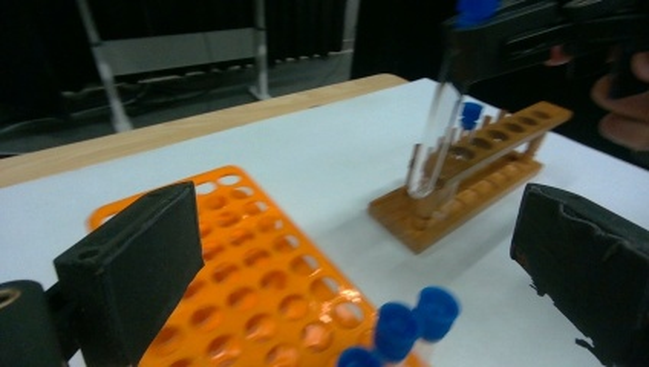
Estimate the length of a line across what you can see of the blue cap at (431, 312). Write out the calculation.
Physical size ≈ 1.4 cm
Opposite edges: (418, 304), (451, 324)
Size in the image = √((451 - 418)² + (324 - 304)²) = 39 px
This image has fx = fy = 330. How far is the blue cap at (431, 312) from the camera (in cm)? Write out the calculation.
Distance = focal length × physical size / size in the image = 330 × 1.4 / 39 = 11.8 cm
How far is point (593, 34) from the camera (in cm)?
13.0
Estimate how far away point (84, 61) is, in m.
1.777
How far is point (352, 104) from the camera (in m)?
0.542
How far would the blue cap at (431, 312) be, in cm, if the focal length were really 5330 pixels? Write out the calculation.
Distance = focal length × physical size / size in the image = 5330 × 1.4 / 39 = 191.3 cm
